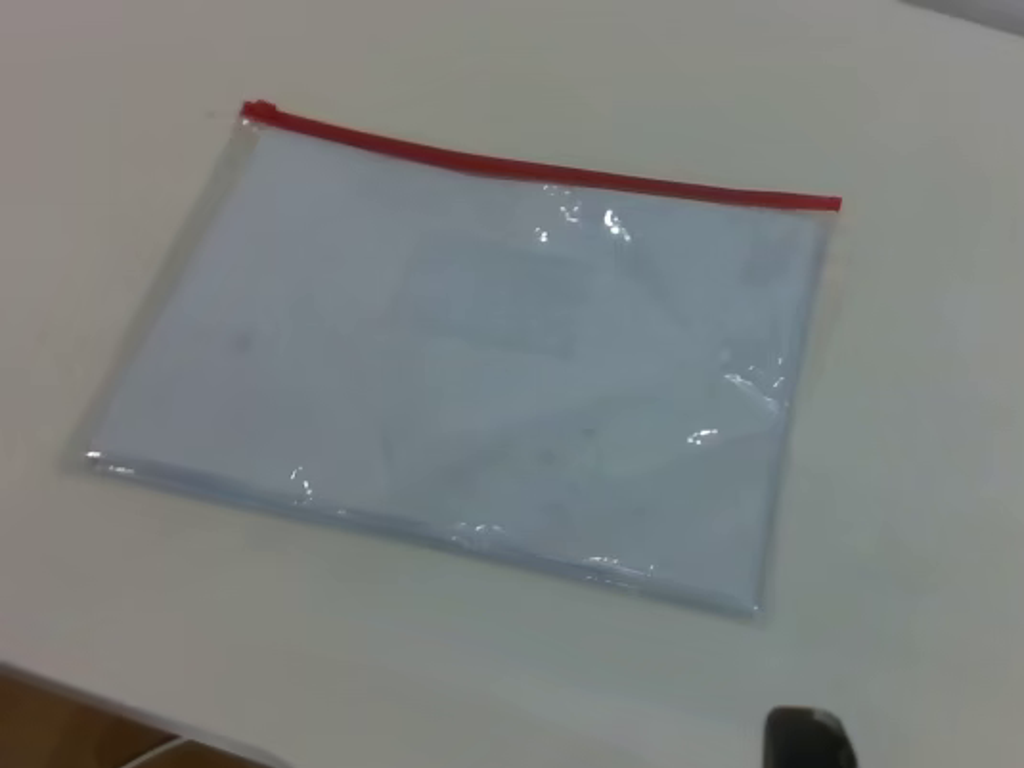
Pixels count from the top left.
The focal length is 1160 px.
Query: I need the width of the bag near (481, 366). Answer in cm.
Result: 31.3 centimetres, roughly.
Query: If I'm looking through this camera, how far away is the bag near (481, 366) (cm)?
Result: Roughly 55.5 centimetres from the viewpoint.
